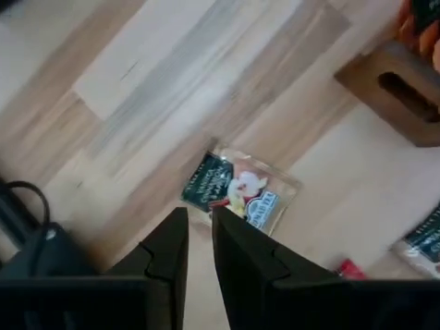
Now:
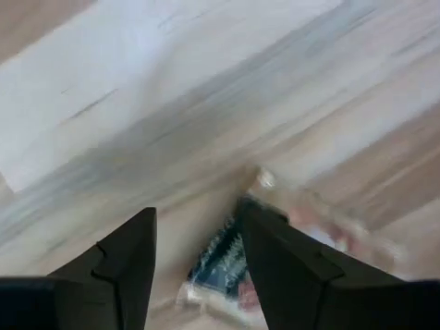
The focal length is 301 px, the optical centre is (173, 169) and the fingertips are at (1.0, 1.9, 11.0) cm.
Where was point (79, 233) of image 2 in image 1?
[136, 132]
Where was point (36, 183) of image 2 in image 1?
[112, 113]
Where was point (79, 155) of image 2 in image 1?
[130, 93]
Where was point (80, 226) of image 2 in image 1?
[137, 128]
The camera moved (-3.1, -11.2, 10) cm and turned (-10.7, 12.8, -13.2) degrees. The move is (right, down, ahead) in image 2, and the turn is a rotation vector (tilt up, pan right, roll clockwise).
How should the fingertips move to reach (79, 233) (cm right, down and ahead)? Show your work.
In image 1: (136, 132)
Lens distortion: small
Corrected for the turn = (136, 132) rotated by (10.7, -12.8, 13.2) degrees = (79, 53)
Shift in y = 53 - 233 = -180 px
Pixels from centre = 53 - 169 = -116 px
Depth = (focal length * move down - pixels from centre * move ahead) / shift = (301 * (-11.2) - (-116) * 10) / (-180) = (-3371.2 - (-1160)) / (-180) = -2211.2 / (-180) = 12.3 cm
Right of the camera = (x - centre x) * depth / focal length = (79 - 173) * 12.3 / 301 = -3.8 cm
Down from the camera = (y - centre y) * depth / focal length = (233 - 169) * 12.3 / 301 = 2.6 cm
From the fingertips = (right, down, depth) - fingertips = (-3.8, 2.6, 12.3) - (1.0, 1.9, 11.0) = (-4.8, 0.7, 1.3) cm
Between the fingers? maybe
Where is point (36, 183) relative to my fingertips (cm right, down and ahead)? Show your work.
In image 1: (112, 113)
Lens distortion: small
Corrected for the turn = (112, 113) rotated by (10.7, -12.8, 13.2) degrees = (55, 23)
Shift in y = 23 - 183 = -160 px
Pixels from centre = 23 - 169 = -146 px
Depth = (focal length * move down - pixels from centre * move ahead) / shift = (301 * (-11.2) - (-146) * 10) / (-160) = (-3371.2 - (-1460)) / (-160) = -1911.2 / (-160) = 11.9 cm
Right of the camera = (x - centre x) * depth / focal length = (36 - 173) * 11.9 / 301 = -5.4 cm
Down from the camera = (y - centre y) * depth / focal length = (183 - 169) * 11.9 / 301 = 0.6 cm
From the fingertips = (right, down, depth) - fingertips = (-5.4, 0.6, 11.9) - (1.0, 1.9, 11.0) = (-6.4, -1.3, 0.9) cm
Between the fingers? no
